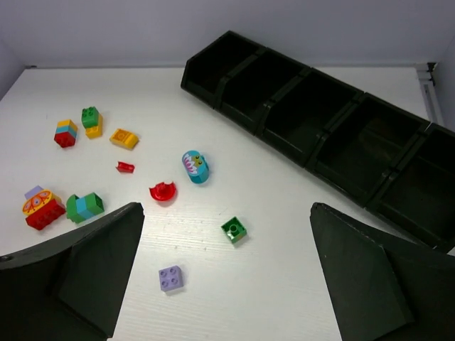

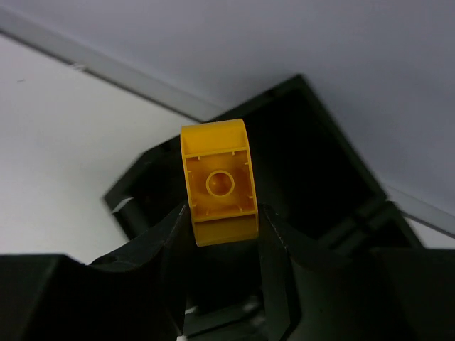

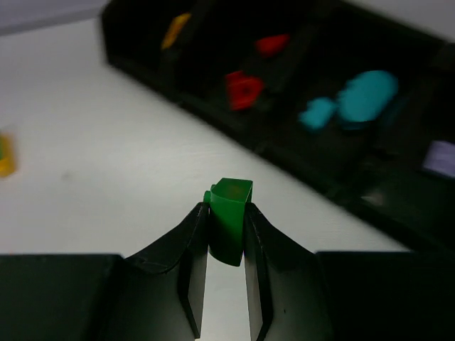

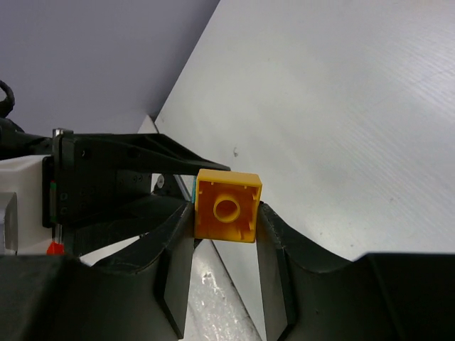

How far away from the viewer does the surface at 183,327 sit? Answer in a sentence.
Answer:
The camera is separated from the surface at 183,327 by 109 mm.
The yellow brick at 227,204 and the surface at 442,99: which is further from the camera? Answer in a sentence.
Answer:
Comparing the surface at 442,99 and the yellow brick at 227,204, the more distant object is the surface at 442,99.
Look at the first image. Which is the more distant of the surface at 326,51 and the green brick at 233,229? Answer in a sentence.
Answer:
Of the surface at 326,51 and the green brick at 233,229, the camera is farther from the surface at 326,51.
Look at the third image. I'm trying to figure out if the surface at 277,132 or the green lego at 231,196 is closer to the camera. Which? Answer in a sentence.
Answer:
Between the surface at 277,132 and the green lego at 231,196, the lens is nearest to the green lego at 231,196.
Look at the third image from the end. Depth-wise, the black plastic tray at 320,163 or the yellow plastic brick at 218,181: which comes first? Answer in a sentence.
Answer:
Between the yellow plastic brick at 218,181 and the black plastic tray at 320,163, the nearer to the camera turns out to be the yellow plastic brick.
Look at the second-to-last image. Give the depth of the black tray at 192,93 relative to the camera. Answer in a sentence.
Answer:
The camera depth at the black tray at 192,93 is 368 mm.
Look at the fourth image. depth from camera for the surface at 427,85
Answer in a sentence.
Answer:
The camera sees the surface at 427,85 at a depth of 287 mm.
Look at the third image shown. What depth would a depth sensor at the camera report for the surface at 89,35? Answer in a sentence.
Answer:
The depth of the surface at 89,35 is 448 mm.
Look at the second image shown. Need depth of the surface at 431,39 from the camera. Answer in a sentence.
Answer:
The camera is separated from the surface at 431,39 by 157 mm.
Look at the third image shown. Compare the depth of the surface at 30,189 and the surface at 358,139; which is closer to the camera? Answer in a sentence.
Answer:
Comparing the surface at 30,189 and the surface at 358,139, the smaller distance from the camera belongs to the surface at 358,139.
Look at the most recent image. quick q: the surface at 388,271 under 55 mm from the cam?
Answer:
yes
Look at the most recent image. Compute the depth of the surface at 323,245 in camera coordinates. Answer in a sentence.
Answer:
The surface at 323,245 appears at a camera distance of 346 mm.
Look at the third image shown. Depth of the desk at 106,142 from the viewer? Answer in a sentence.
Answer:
In camera coordinates, the desk at 106,142 has a depth of 407 mm.
